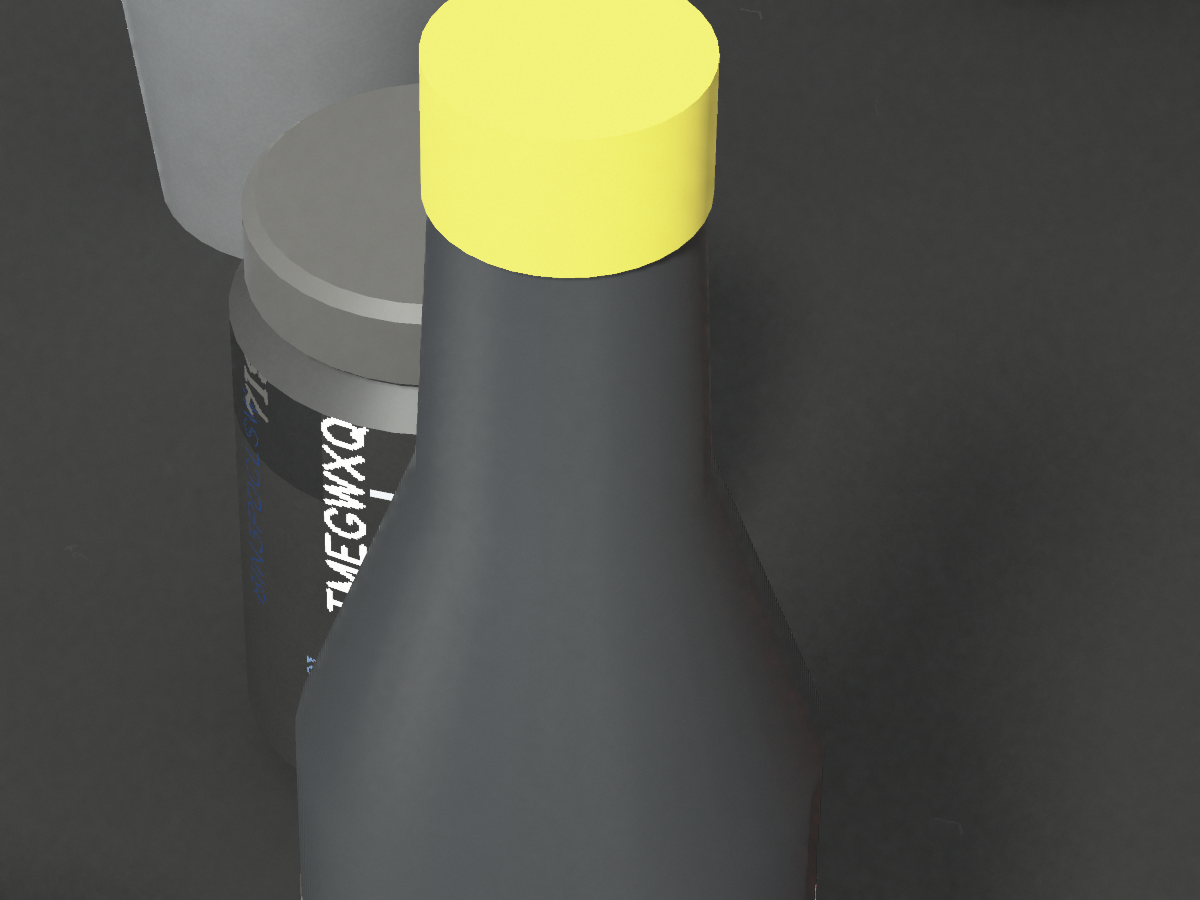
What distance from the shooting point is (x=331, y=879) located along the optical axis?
1.643ft

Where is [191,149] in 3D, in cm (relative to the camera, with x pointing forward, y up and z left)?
(78.4, 5.2, 7.1)

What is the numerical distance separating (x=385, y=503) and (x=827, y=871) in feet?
0.312

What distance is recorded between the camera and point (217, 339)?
78.0 cm

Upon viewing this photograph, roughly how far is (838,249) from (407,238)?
7.07 inches

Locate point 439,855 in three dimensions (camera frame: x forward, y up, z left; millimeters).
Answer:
(485, -44, 17)

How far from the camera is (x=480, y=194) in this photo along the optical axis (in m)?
0.444

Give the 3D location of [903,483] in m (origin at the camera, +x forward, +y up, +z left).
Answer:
(0.753, -0.006, -0.051)

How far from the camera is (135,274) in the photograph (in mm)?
793

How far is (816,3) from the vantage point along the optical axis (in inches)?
33.90

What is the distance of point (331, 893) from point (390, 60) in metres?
0.288

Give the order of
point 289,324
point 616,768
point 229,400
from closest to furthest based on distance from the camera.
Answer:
1. point 616,768
2. point 289,324
3. point 229,400

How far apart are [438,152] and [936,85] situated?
40.4 cm

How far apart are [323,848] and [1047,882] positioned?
0.685ft

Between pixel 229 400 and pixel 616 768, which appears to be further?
pixel 229 400

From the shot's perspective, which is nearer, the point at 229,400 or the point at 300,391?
the point at 300,391

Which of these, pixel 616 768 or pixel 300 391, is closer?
pixel 616 768

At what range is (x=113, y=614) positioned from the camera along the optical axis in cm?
72.5

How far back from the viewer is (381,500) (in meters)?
0.644

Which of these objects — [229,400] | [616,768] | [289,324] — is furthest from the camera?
[229,400]

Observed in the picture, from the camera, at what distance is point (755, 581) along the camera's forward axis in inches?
19.30

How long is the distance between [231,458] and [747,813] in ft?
0.918

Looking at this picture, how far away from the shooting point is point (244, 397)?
0.654 meters
